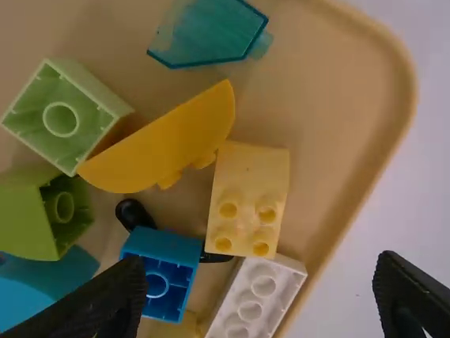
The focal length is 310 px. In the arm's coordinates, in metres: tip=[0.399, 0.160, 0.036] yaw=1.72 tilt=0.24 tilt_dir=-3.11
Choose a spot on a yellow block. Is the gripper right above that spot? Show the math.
Yellow block: at (249, 198)
Spot straight below the gripper: (258, 216)
Offset right in the image: about -0.004 m
Offset up in the image: about 0.009 m
Image right, in the arm's axes = (cos(yaw), sin(yaw)) = (cos(1.72), sin(1.72)) = (-0.149, 0.989)
Image up, in the arm's axes = (-sin(yaw), cos(yaw)) = (-0.989, -0.149)
Move = offset right * image right + offset up * image up = -0.004 * (-0.149, 0.989) + 0.009 * (-0.989, -0.149) = (-0.008, -0.005) m
Goal = tip + move = (0.399, 0.160) + (-0.008, -0.005) = (0.391, 0.155) m
Length of the move = sqrt((-0.008)^2 + (-0.005)^2) = 0.009 m
Lined up (within 0.02 m)? 0.009 < 0.02, so yes
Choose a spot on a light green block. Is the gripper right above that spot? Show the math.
Light green block: at (64, 116)
Spot straight below the gripper: (258, 216)
Offset right in the image: about -0.074 m
Offset up in the image: about 0.045 m
Image right, in the arm's axes = (cos(yaw), sin(yaw)) = (cos(1.72), sin(1.72)) = (-0.149, 0.989)
Image up, in the arm's axes = (-sin(yaw), cos(yaw)) = (-0.989, -0.149)
Move = offset right * image right + offset up * image up = -0.074 * (-0.149, 0.989) + 0.045 * (-0.989, -0.149) = (-0.033, -0.080) m
Goal = tip + move = (0.399, 0.160) + (-0.033, -0.080) = (0.366, 0.080) m
Length of the move = sqrt((-0.033)^2 + (-0.080)^2) = 0.087 m
Lined up (within 0.02 m)? 0.087 >= 0.02, so no
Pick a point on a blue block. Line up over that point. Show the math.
Blue block: at (162, 272)
Spot straight below the gripper: (258, 216)
Offset right in the image: about -0.041 m
Offset up in the image: about -0.021 m
Image right, in the arm's axes = (cos(yaw), sin(yaw)) = (cos(1.72), sin(1.72)) = (-0.149, 0.989)
Image up, in the arm's axes = (-sin(yaw), cos(yaw)) = (-0.989, -0.149)
Move = offset right * image right + offset up * image up = -0.041 * (-0.149, 0.989) + (-0.021) * (-0.989, -0.149) = (0.027, -0.037) m
Goal = tip + move = (0.399, 0.160) + (0.027, -0.037) = (0.426, 0.123) m
Length of the move = sqrt(0.027^2 + (-0.037)^2) = 0.046 m
Lined up before moving (within 0.02 m)? 0.046 >= 0.02, so no
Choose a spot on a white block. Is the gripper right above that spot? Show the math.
White block: at (255, 301)
Spot straight below the gripper: (258, 216)
Offset right in the image: about -0.002 m
Offset up in the image: about -0.051 m
Image right, in the arm's axes = (cos(yaw), sin(yaw)) = (cos(1.72), sin(1.72)) = (-0.149, 0.989)
Image up, in the arm's axes = (-sin(yaw), cos(yaw)) = (-0.989, -0.149)
Move = offset right * image right + offset up * image up = -0.002 * (-0.149, 0.989) + (-0.051) * (-0.989, -0.149) = (0.051, 0.006) m
Goal = tip + move = (0.399, 0.160) + (0.051, 0.006) = (0.450, 0.166) m
Length of the move = sqrt(0.051^2 + 0.006^2) = 0.051 m
Lined up (within 0.02 m)? 0.051 >= 0.02, so no
